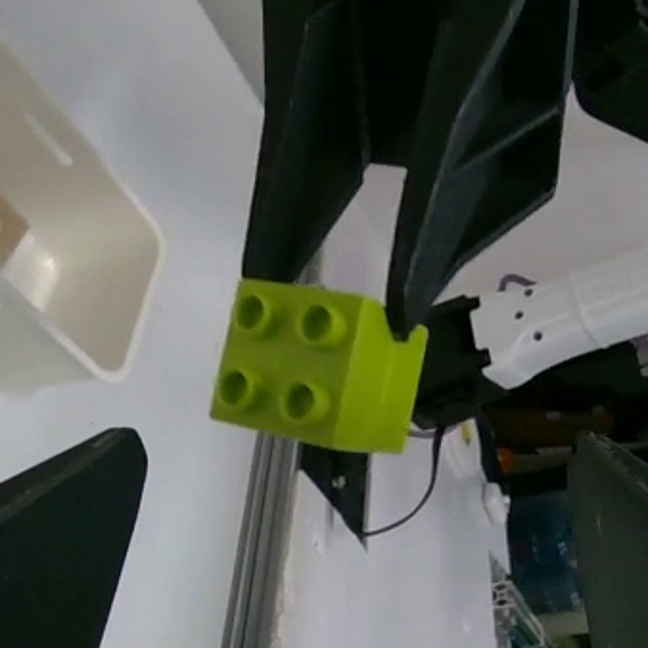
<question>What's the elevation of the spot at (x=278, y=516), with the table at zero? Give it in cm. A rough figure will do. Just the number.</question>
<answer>0</answer>
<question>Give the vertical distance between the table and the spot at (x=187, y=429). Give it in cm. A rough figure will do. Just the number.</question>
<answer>0</answer>
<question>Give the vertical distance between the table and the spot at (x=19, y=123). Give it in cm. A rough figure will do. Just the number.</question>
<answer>4</answer>
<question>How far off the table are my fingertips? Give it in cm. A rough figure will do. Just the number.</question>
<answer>20</answer>
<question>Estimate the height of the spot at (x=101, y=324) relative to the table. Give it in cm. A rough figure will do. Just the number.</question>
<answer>4</answer>
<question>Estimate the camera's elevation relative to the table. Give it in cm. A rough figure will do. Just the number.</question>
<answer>26</answer>
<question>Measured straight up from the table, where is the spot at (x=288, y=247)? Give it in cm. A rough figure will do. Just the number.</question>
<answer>19</answer>
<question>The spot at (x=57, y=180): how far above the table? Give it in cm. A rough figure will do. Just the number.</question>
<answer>4</answer>
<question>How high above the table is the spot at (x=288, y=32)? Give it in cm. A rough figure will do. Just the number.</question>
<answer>20</answer>
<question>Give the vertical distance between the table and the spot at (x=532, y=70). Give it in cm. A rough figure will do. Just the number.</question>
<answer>25</answer>
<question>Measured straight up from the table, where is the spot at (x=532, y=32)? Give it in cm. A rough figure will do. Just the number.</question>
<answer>25</answer>
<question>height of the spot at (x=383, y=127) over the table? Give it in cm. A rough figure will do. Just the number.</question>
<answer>21</answer>
